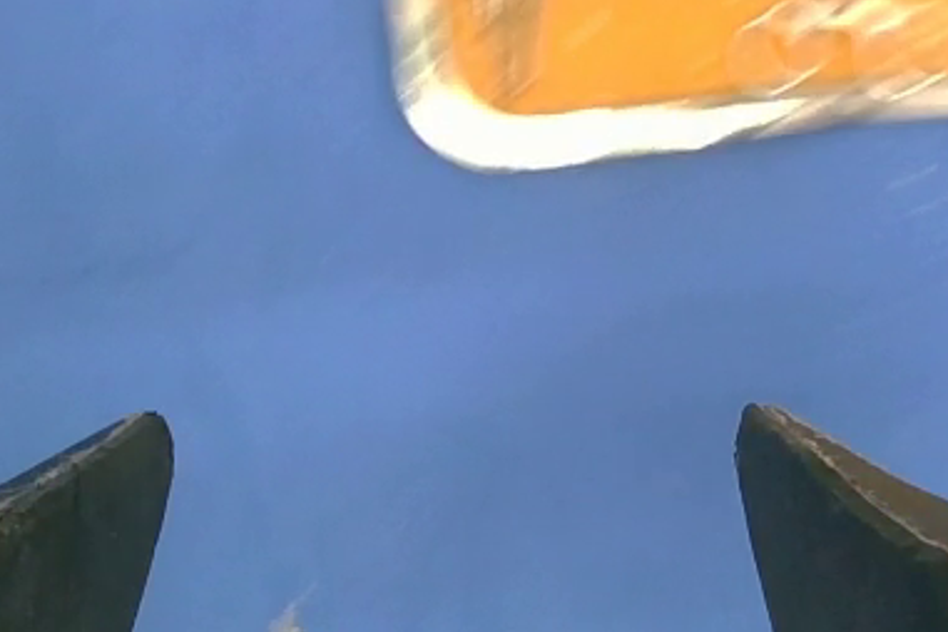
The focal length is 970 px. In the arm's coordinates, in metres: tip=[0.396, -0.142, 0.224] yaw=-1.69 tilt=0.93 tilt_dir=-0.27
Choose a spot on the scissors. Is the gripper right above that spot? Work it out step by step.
Scissors: pixel (837, 11)
Spot straight below the gripper: (366, 369)
Gap right in the image ≈ 0.183 m
Gap up in the image ≈ 0.141 m
Image right, in the arm's axes = (cos(yaw), sin(yaw)) = (cos(-1.69), sin(-1.69)) = (-0.119, -0.993)
Image up, in the arm's axes = (-sin(yaw), cos(yaw)) = (0.993, -0.119)
Move = gap right × image right + gap up × image up = 0.183 × (-0.119, -0.993) + 0.141 × (0.993, -0.119) = (0.118, -0.198) m
Goal = tip + move = (0.396, -0.142) + (0.118, -0.198) = (0.514, -0.340) m
Length of the move = √(0.118² + (-0.198)²) = 0.230 m
Lined up (within 0.02 m)? 0.230 ≥ 0.02, so no
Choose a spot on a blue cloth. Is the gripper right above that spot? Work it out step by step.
Blue cloth: pixel (58, 160)
Spot straight below the gripper: (366, 369)
Gap right in the image ≈ -0.104 m
Gap up in the image ≈ 0.070 m
Image right, in the arm's axes = (cos(yaw), sin(yaw)) = (cos(-1.69), sin(-1.69)) = (-0.119, -0.993)
Image up, in the arm's axes = (-sin(yaw), cos(yaw)) = (0.993, -0.119)
Move = gap right × image right + gap up × image up = -0.104 × (-0.119, -0.993) + 0.070 × (0.993, -0.119) = (0.082, 0.095) m
Goal = tip + move = (0.396, -0.142) + (0.082, 0.095) = (0.478, -0.047) m
Length of the move = √(0.082² + 0.095²) = 0.125 m
Lined up (within 0.02 m)? 0.125 ≥ 0.02, so no
